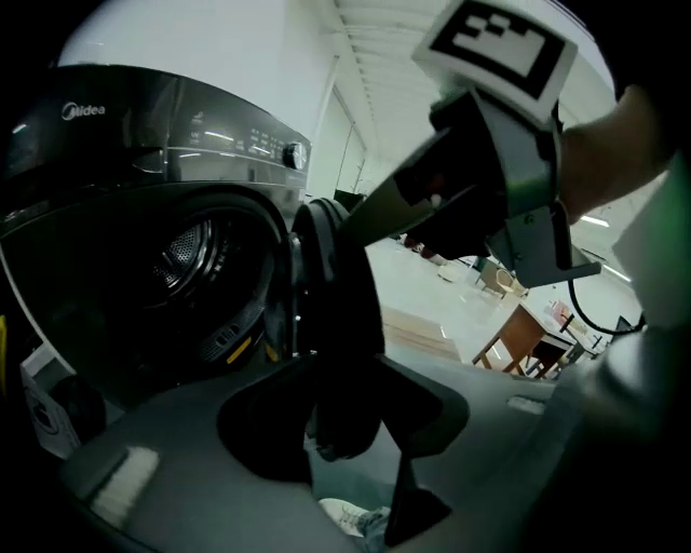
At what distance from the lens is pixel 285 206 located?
1.240 ft

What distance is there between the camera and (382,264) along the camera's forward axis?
9.184 ft

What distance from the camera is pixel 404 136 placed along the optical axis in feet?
9.917

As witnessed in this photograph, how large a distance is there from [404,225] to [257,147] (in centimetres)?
29.2

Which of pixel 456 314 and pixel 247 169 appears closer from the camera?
pixel 247 169

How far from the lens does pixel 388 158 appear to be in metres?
4.425

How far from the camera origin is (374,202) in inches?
3.63

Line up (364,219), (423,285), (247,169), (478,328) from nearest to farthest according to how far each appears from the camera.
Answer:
(364,219) → (247,169) → (478,328) → (423,285)

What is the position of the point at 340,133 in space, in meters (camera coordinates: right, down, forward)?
(-0.059, -2.444, 2.280)

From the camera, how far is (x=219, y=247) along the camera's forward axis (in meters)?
0.387

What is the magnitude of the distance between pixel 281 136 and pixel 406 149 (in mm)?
4986

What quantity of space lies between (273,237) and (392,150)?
547.6cm

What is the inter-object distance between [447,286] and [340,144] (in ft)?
10.587

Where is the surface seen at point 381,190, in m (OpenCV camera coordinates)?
(0.021, -0.048, 0.086)

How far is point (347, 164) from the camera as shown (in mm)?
3193

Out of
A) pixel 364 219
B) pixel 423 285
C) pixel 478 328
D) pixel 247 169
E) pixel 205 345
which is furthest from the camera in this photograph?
pixel 423 285

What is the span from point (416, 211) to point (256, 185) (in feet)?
0.964

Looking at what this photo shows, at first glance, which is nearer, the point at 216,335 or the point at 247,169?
the point at 247,169

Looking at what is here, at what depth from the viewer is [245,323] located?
43.6 centimetres

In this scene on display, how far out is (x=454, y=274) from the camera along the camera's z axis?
2923 mm

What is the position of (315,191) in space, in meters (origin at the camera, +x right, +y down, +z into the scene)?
(-0.433, -1.283, 2.317)

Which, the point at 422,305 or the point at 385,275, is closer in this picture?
the point at 422,305

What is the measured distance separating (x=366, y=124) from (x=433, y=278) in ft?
11.687
